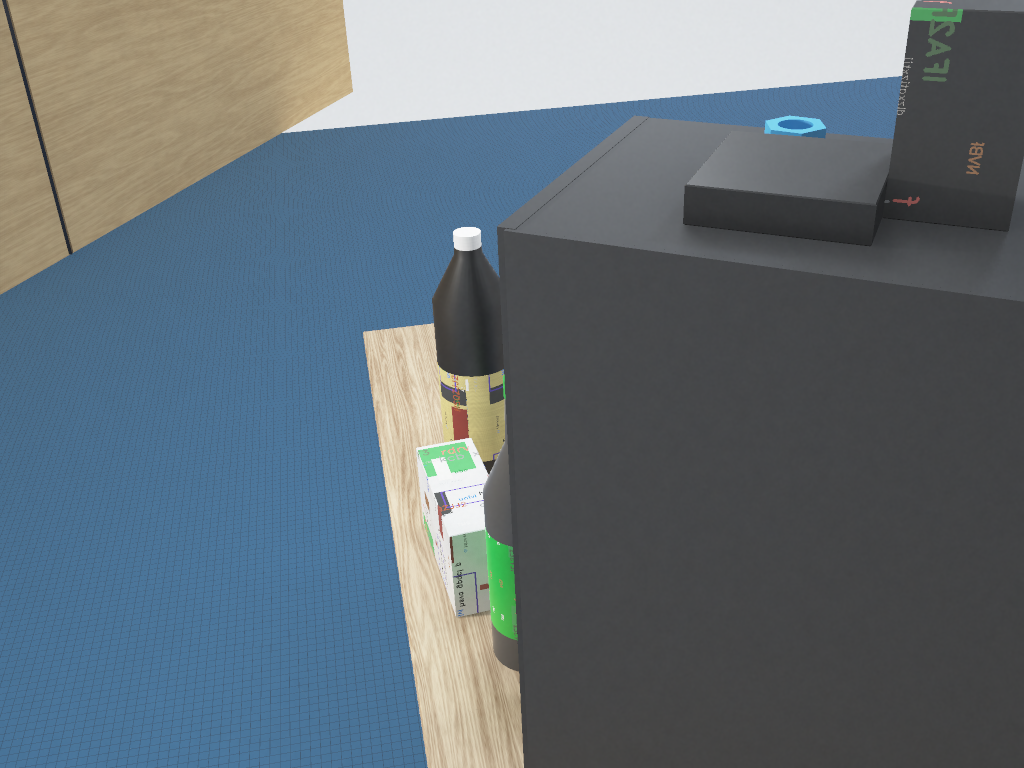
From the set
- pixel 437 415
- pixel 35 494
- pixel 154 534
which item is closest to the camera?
pixel 437 415

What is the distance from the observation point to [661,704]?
2.620 feet

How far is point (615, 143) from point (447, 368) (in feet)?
1.529

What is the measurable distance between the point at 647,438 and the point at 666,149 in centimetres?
23.1

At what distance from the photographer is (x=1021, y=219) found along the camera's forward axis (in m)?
0.645

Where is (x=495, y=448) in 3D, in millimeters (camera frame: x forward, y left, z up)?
(1260, 19, -76)

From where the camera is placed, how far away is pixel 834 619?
694 millimetres

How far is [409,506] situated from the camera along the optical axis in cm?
126.0

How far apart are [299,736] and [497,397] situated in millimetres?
1142

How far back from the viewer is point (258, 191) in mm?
4834

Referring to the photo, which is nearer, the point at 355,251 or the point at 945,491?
the point at 945,491

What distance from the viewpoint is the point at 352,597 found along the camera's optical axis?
241.6 centimetres

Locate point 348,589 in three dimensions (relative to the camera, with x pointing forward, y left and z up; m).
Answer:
(2.440, 0.371, -0.467)

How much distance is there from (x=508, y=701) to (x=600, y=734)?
0.165 metres

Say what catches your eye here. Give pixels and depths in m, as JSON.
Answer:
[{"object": "box", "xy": [791, 187], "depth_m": 0.635}]

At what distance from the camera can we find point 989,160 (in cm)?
61.5

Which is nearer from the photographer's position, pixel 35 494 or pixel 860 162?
pixel 860 162

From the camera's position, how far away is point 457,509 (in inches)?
42.36
